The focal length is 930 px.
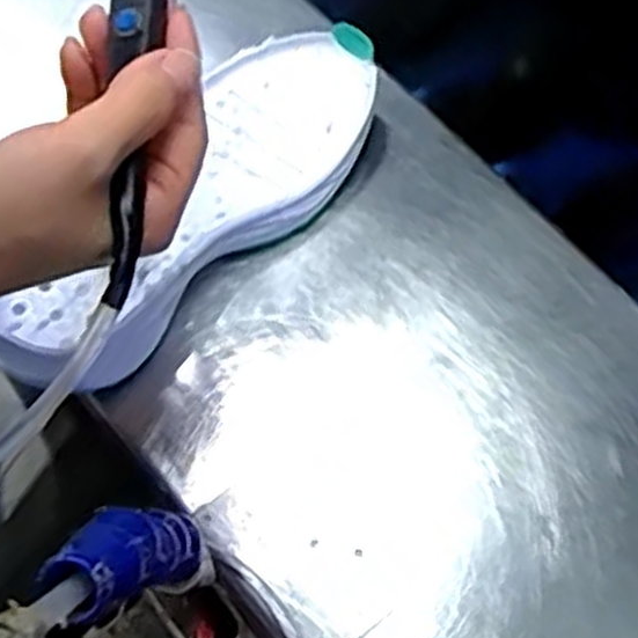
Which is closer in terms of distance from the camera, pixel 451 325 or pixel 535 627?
pixel 535 627

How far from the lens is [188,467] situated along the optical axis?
404 mm

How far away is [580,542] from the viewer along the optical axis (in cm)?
39.6

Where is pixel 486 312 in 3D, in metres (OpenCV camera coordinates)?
(0.081, -0.002, 0.457)

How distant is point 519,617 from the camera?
37.8 cm

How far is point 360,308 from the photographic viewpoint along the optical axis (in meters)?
0.452

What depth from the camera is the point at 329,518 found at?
396 millimetres

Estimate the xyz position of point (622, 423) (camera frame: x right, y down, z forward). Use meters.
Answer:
(0.139, 0.049, 0.427)

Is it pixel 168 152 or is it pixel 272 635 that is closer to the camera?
pixel 168 152

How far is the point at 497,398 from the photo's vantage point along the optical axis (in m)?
0.432

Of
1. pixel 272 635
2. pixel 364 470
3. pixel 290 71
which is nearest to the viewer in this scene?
pixel 272 635

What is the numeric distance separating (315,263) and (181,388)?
3.67 inches

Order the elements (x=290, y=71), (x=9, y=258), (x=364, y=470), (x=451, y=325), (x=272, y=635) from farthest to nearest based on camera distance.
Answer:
(x=290, y=71)
(x=451, y=325)
(x=364, y=470)
(x=272, y=635)
(x=9, y=258)

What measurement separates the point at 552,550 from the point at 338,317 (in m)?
0.146

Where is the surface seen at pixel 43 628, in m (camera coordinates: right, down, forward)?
(-0.070, 0.079, 0.226)

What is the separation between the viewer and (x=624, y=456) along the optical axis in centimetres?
41.8

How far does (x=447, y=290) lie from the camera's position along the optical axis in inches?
18.20

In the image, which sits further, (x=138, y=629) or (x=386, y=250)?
(x=386, y=250)

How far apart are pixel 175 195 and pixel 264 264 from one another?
0.141 metres

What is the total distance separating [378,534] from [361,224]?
16.4 centimetres

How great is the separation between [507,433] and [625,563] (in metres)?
0.076

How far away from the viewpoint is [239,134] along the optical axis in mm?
486

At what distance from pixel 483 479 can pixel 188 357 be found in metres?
0.147
